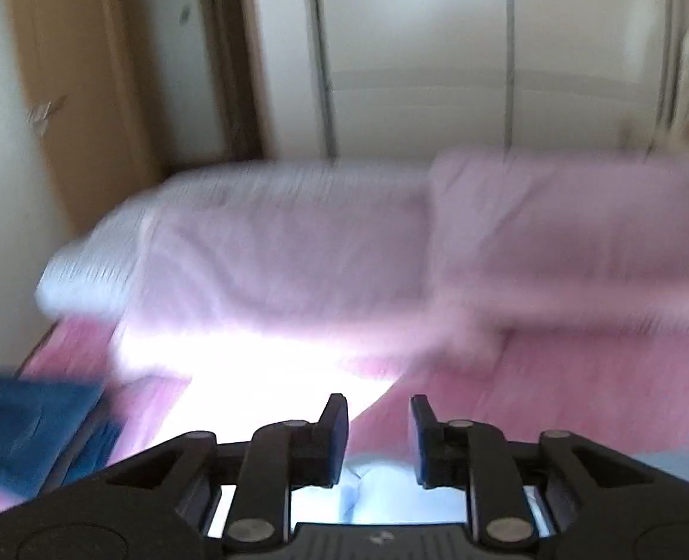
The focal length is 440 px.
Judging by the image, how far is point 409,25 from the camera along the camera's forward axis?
1742 mm

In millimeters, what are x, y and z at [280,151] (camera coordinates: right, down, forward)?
(-318, -631, 2089)

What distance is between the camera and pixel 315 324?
0.746 m

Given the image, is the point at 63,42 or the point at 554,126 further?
the point at 554,126

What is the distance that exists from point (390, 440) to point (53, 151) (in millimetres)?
1631

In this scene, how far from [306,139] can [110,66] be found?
3.338 feet

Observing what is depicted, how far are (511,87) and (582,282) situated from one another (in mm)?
1480

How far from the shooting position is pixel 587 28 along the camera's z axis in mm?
1552

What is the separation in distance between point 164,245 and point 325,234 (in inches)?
13.55

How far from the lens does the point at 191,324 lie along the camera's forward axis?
0.771 metres

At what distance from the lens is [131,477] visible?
0.075m

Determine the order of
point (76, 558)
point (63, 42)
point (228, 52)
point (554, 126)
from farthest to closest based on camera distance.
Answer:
1. point (228, 52)
2. point (554, 126)
3. point (63, 42)
4. point (76, 558)

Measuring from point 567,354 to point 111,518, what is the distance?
854 millimetres

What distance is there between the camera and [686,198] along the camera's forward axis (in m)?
0.743

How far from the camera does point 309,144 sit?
2.043 m

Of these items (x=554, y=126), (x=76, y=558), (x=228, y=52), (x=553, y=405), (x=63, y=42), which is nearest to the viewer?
(x=76, y=558)

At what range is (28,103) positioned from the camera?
1.226m

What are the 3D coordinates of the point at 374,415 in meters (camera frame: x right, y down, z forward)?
(0.048, 0.224, 0.707)

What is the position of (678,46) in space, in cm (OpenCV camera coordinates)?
(157.8, -117.0, 144.5)

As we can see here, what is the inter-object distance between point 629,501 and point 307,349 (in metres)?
0.712

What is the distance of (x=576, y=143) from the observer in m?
1.875

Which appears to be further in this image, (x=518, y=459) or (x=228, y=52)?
(x=228, y=52)
